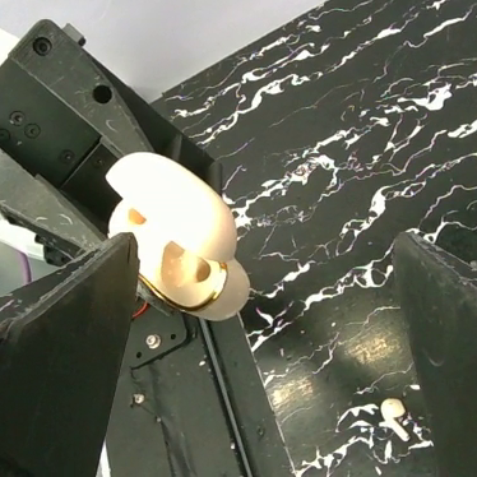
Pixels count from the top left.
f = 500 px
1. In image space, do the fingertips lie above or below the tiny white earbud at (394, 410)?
above
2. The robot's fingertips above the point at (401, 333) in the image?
yep
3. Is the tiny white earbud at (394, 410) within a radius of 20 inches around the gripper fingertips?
yep
